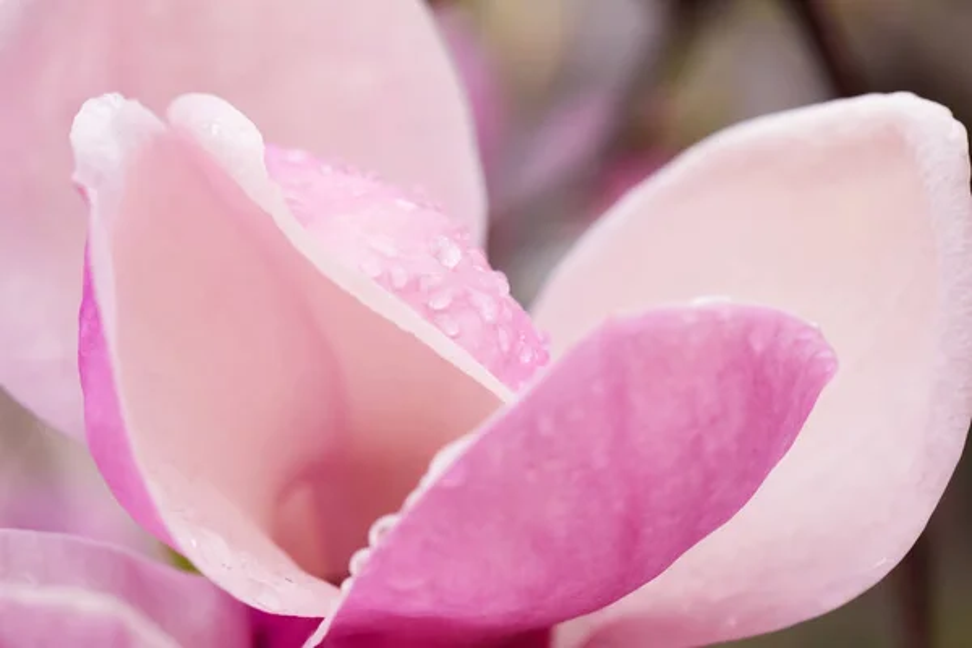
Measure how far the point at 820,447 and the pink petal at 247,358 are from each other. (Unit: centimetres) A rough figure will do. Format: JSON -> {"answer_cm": 6}
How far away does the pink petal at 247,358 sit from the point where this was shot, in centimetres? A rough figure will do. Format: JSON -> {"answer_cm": 18}
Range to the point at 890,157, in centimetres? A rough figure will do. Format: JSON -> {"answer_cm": 20}
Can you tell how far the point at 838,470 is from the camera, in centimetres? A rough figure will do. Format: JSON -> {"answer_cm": 19}
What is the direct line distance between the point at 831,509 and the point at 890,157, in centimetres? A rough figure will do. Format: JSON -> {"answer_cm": 4}
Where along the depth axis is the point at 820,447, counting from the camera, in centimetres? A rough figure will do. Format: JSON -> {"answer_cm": 19}
